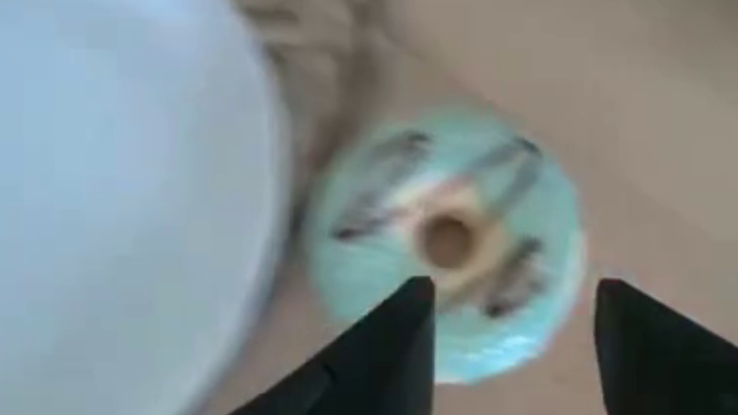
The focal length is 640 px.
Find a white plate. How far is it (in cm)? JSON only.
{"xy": [32, 173], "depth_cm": 19.5}
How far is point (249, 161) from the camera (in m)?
0.186
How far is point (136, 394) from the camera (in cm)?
17.3
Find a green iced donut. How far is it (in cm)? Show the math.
Location: (447, 243)
Opposite edges: (332, 168), (569, 310)
Span in pixels = sqrt((569 - 332)^2 + (310 - 168)^2) = 276 px
Real span: about 8.1 cm
Depth = focal length * real span / span in pixels = 640 * 8.1 / 276 = 18.8 cm
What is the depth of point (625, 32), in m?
0.234
